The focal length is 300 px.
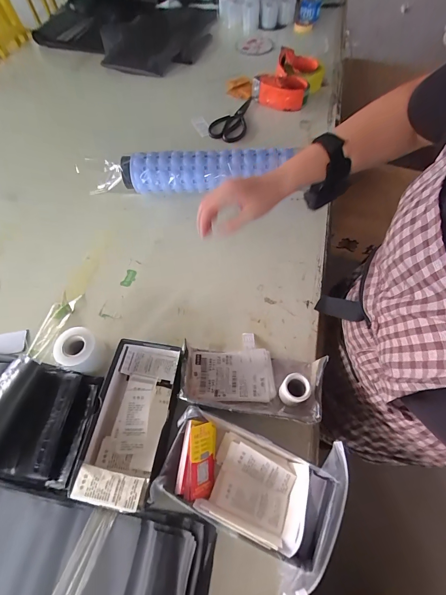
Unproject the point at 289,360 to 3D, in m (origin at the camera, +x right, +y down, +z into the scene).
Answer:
(0.117, 0.112, 0.523)

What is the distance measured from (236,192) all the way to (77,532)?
52.0 centimetres

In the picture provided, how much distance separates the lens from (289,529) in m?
0.383

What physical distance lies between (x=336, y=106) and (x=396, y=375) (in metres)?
0.885

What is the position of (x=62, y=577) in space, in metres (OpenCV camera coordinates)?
(-0.206, 0.359, 0.379)

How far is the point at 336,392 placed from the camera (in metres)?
0.566

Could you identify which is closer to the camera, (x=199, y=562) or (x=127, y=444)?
(x=199, y=562)

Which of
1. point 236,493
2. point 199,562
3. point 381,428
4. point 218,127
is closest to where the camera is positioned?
point 199,562

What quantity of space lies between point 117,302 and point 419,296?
19.78 inches

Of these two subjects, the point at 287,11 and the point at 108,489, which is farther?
the point at 287,11

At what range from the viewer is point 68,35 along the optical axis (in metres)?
1.128

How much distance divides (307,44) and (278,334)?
1134mm

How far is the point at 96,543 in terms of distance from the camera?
0.390 metres

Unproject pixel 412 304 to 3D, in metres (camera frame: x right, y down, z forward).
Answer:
(0.180, 0.006, 0.280)

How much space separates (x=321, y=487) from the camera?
0.398 m

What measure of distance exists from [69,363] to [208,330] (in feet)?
0.784

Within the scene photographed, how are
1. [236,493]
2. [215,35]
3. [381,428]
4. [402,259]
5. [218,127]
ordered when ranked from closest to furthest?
1. [402,259]
2. [236,493]
3. [381,428]
4. [218,127]
5. [215,35]

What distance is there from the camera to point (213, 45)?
1081mm

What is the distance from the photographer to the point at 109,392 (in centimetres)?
47.6

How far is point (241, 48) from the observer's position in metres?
1.063

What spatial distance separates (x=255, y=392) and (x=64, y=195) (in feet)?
2.079

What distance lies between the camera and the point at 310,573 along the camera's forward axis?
344 mm

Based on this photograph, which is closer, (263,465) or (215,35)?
(263,465)
